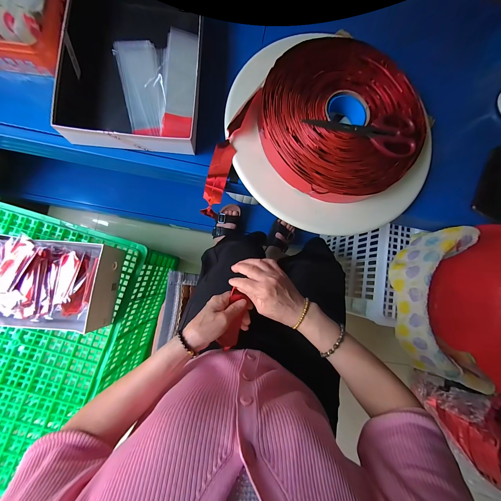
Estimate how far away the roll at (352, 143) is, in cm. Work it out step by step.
Endpoints: (260, 118), (427, 118)
Real span ≈ 30.5 cm
Apparent span = 427 - 260 = 167 px
Focal length ≈ 220 px
Distance = focal length × real span / apparent span = 220 × 30.5 / 167 = 40.2 cm
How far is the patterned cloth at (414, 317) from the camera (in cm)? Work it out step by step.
Endpoints: (457, 226), (471, 389)
Real span ≈ 34.8 cm
Apparent span = √((471 - 457)² + (389 - 226)²) = 164 px
Distance = focal length × real span / apparent span = 220 × 34.8 / 164 = 46.7 cm
